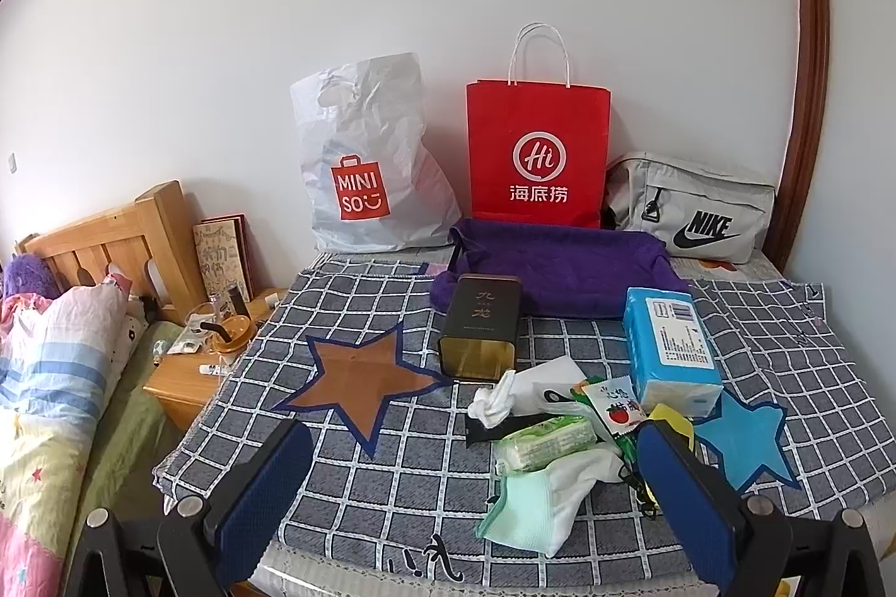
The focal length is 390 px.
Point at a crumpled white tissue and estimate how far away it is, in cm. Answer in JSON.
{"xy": [498, 401], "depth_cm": 33.3}
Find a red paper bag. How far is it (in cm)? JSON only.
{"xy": [539, 152], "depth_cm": 58.1}
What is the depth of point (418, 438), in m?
0.356
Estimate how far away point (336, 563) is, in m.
0.257
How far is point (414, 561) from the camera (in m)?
0.256
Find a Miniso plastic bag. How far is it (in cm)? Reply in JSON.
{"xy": [369, 159], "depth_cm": 51.8}
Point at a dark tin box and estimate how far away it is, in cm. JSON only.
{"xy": [482, 326], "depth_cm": 40.0}
